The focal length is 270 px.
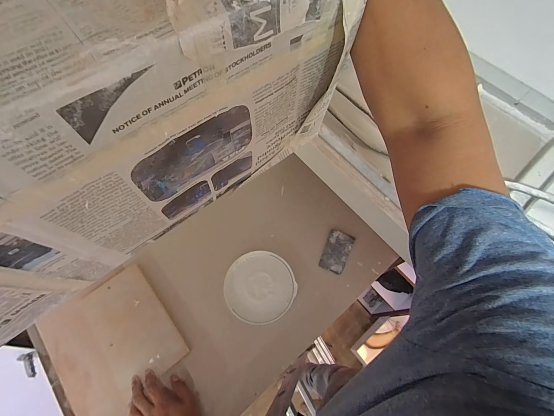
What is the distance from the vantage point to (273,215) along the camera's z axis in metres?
0.752

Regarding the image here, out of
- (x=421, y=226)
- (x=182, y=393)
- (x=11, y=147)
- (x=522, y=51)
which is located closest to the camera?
(x=11, y=147)

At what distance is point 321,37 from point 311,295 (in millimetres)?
584

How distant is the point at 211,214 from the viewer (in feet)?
2.303

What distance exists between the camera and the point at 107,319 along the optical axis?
618 mm

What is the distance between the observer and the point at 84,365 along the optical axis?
0.599 meters

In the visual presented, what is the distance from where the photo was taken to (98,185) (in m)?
0.195

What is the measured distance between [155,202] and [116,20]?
0.145 meters

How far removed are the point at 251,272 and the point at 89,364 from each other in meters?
0.411

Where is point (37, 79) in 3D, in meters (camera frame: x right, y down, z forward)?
(-0.118, -0.063, 0.131)

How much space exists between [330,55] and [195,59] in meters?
0.152

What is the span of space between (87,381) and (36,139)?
0.668 m

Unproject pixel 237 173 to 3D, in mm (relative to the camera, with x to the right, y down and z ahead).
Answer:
(-48, -42, 319)

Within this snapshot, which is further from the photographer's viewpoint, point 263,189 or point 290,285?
point 263,189

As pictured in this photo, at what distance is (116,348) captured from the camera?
592mm

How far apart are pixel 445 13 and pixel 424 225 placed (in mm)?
174

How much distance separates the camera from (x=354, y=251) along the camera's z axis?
0.710 m

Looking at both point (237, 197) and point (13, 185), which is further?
point (237, 197)

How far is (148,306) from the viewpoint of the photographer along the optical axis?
0.628 meters

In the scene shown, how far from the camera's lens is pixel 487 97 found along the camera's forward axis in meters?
0.719

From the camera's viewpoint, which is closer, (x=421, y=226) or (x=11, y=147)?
(x=11, y=147)

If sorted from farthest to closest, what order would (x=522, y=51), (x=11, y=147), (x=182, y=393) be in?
1. (x=522, y=51)
2. (x=182, y=393)
3. (x=11, y=147)

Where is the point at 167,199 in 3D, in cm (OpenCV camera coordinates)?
(-10.8, -0.9, 26.2)
